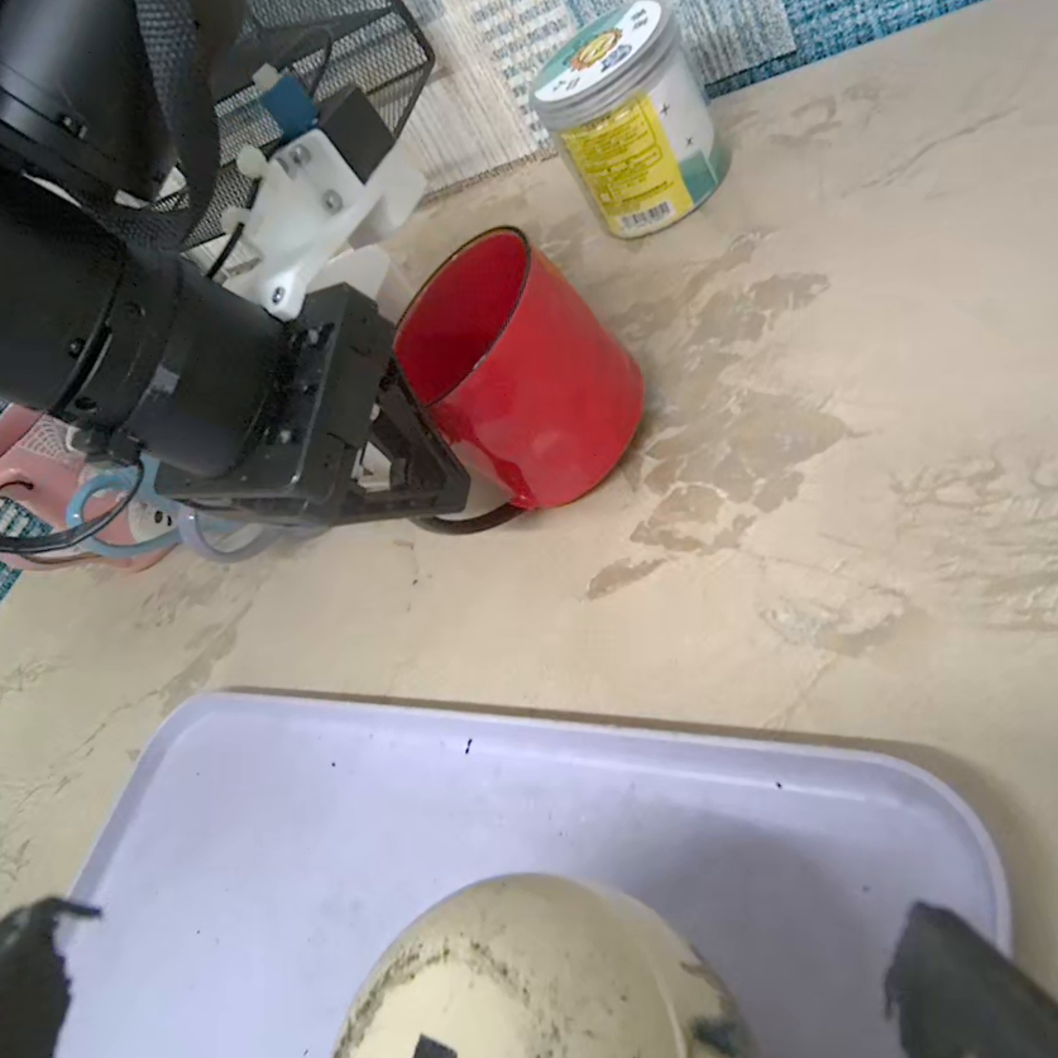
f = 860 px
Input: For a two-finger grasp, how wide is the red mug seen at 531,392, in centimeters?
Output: 7.8cm
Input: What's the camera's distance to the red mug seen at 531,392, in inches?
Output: 13.3in
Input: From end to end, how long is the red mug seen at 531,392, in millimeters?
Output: 115mm
